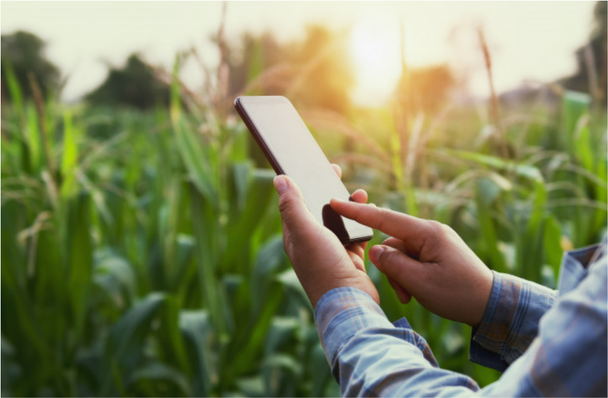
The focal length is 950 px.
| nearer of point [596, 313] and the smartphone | point [596, 313] |
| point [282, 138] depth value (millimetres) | 766 |
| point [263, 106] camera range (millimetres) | 782 |
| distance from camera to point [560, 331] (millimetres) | 506 |
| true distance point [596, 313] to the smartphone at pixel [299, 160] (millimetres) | 322 |
